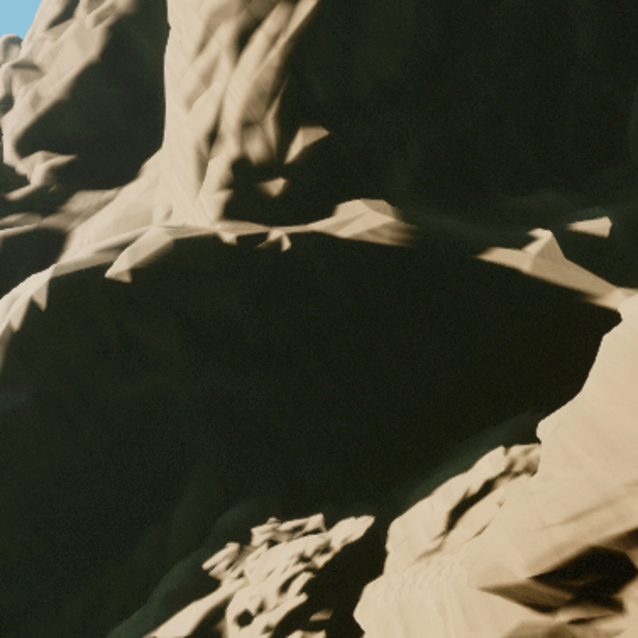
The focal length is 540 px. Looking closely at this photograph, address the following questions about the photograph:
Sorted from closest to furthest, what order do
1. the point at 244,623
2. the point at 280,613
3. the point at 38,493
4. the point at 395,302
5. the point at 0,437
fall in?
the point at 280,613, the point at 244,623, the point at 395,302, the point at 38,493, the point at 0,437

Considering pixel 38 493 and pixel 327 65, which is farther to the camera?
pixel 327 65

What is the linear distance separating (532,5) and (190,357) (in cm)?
2044

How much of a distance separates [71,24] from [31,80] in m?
4.91

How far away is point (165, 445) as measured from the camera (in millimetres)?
21686

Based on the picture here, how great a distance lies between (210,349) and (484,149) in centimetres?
1361

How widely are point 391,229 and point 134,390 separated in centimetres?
1151

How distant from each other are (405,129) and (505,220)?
6081 mm

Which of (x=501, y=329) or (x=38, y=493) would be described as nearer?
(x=501, y=329)

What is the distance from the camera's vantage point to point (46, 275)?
20.1m

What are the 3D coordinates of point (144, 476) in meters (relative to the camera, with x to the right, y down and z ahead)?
(-7.11, 6.48, 21.38)

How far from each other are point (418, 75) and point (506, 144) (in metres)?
4.68

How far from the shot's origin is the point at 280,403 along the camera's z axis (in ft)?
66.5

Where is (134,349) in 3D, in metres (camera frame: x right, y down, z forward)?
(-6.80, 1.23, 20.03)

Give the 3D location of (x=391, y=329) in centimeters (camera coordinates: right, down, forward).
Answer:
(248, 45, 1860)

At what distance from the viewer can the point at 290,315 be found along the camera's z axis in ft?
65.9

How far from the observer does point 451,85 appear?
78.1ft

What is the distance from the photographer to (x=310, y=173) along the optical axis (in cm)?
2197

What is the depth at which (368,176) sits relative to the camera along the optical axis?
69.6 ft

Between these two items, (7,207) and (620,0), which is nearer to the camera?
(620,0)

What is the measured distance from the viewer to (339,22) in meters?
22.9

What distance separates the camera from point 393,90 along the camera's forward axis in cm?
2391

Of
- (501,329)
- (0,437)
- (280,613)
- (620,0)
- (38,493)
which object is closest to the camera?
(280,613)
